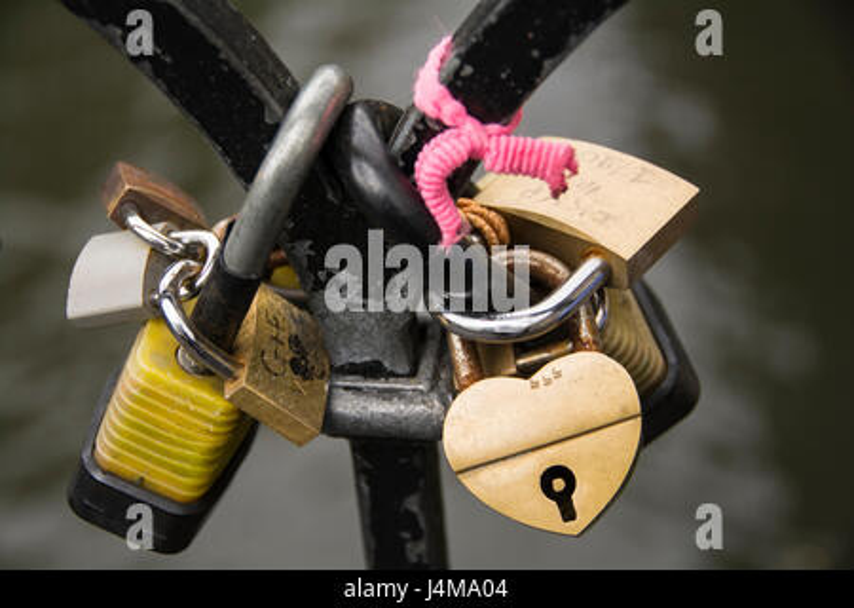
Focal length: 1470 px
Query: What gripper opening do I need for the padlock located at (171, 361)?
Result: Looks like 40 millimetres.
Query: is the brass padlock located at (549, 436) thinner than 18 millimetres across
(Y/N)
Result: N
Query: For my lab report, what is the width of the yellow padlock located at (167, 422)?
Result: About 37 millimetres, judging by the image.
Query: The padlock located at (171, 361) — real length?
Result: My estimate is 104 millimetres.
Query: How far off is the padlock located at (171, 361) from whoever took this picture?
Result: That's 302 millimetres.
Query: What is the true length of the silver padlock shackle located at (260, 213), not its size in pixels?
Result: It's 58 millimetres long.
